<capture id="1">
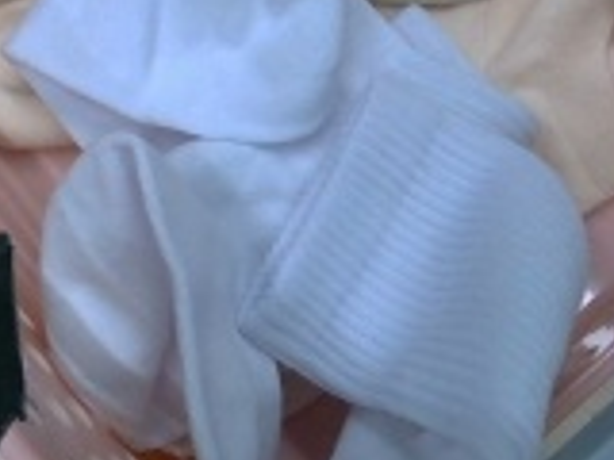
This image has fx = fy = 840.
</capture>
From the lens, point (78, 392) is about 0.185 m away.
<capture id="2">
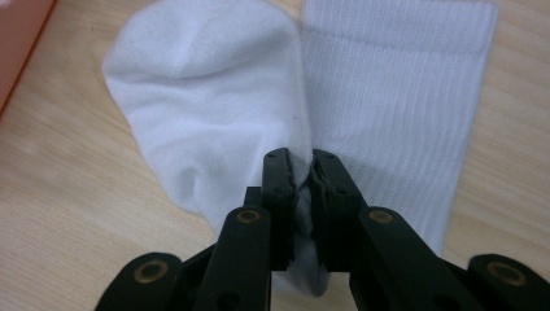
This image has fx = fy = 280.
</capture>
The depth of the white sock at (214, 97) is 0.097 m.
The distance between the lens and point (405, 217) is 0.116 m.
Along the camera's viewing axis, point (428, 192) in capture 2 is 0.116 m out.
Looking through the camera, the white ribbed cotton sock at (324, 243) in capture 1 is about 0.186 m away.
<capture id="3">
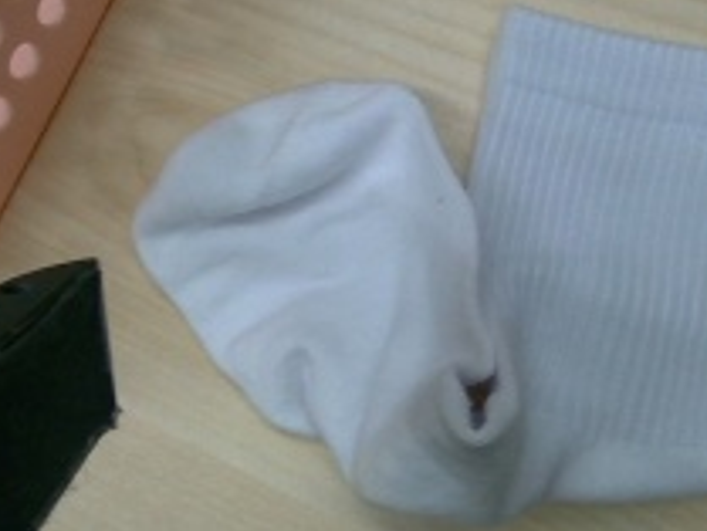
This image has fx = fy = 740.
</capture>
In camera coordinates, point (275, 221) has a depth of 0.192 m.
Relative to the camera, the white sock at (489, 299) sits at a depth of 0.182 m.
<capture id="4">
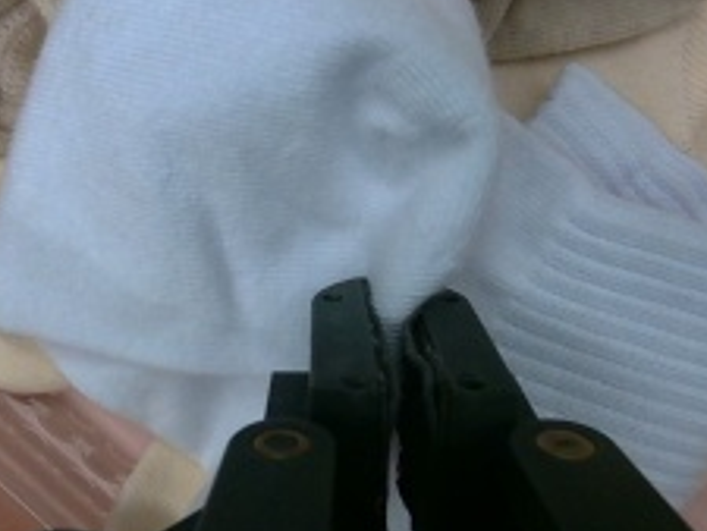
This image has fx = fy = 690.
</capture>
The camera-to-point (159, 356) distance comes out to 0.093 m.
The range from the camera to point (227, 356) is 0.093 m.
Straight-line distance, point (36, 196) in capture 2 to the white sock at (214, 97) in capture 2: 0.097 m.
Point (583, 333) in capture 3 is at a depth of 0.177 m.
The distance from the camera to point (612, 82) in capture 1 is 0.230 m.
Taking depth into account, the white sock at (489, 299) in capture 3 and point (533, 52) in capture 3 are 0.065 m apart.
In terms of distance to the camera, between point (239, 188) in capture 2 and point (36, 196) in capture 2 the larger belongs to point (36, 196) in capture 2.
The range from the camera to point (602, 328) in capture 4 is 0.098 m.
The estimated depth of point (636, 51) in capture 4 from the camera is 0.120 m.
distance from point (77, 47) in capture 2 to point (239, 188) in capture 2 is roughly 0.100 m
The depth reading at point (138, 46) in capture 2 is 0.095 m.
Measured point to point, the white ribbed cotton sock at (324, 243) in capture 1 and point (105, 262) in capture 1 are 0.048 m apart.
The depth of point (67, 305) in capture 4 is 0.091 m.
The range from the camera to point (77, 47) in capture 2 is 0.124 m.
